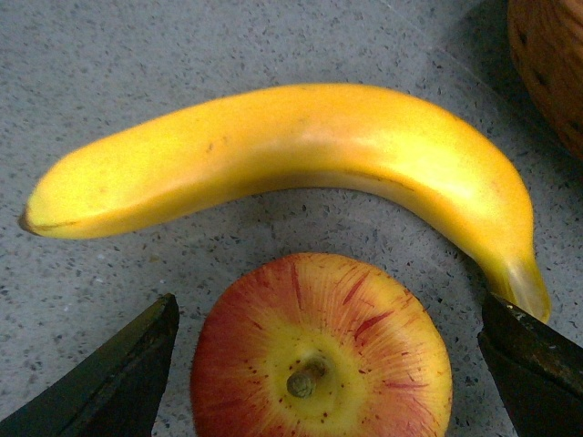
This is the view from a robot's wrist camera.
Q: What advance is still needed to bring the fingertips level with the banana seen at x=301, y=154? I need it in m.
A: I'd say 0.042 meters.
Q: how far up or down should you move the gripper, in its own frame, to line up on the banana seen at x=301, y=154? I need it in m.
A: Go 0.028 meters up.
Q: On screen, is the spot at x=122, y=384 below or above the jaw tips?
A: The spot at x=122, y=384 appears below the jaw tips in the photo.
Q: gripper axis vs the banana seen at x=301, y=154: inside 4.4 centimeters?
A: yes
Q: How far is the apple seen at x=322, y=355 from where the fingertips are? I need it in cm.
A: approx 2.0 centimeters
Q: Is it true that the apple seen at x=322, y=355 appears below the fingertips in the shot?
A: Yes.
